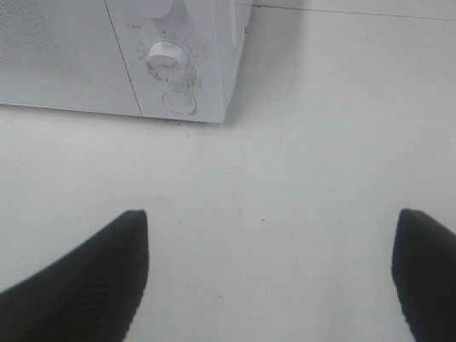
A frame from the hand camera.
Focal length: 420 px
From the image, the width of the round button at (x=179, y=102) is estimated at 3.4 centimetres.
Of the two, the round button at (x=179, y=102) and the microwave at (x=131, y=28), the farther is the round button.
